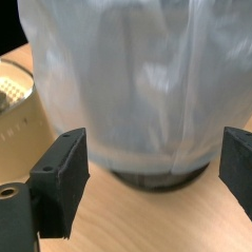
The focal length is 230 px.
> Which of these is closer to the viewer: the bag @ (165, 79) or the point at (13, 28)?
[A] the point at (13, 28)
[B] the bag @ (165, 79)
B
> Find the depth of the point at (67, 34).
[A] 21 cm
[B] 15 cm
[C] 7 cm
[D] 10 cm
B
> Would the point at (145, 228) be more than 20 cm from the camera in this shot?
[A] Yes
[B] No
A
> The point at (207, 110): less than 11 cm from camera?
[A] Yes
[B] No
B
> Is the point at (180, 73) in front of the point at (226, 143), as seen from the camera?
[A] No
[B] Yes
A
